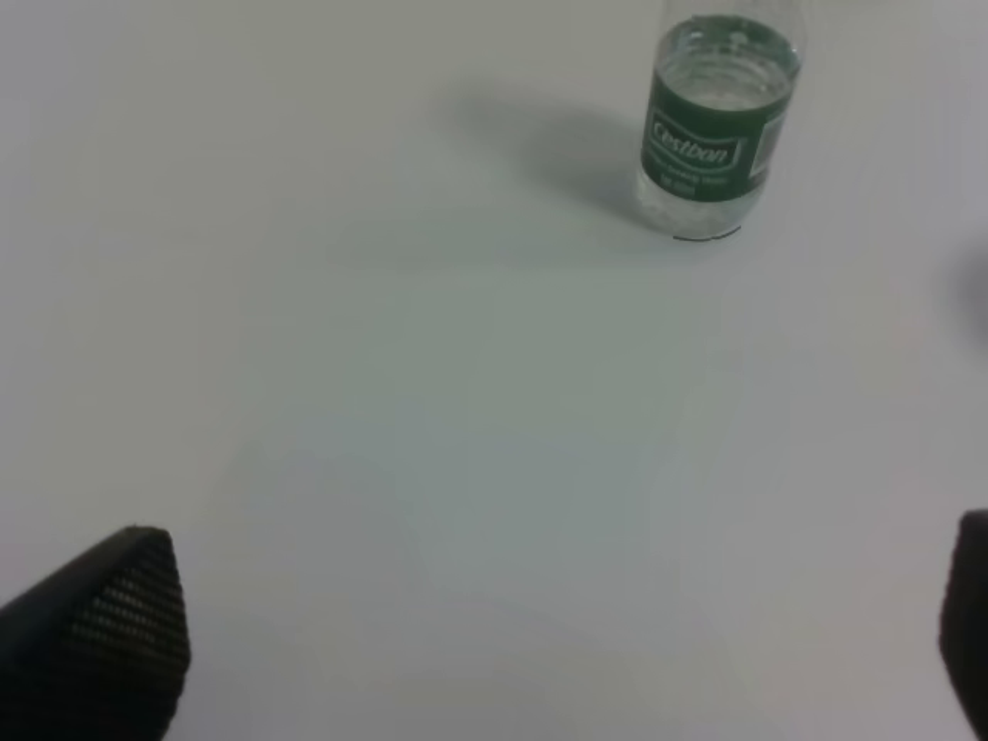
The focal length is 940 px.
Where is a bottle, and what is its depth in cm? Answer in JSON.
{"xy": [729, 54], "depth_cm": 34.9}
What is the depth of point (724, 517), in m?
0.340
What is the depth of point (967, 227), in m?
0.436
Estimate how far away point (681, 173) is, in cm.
39.6
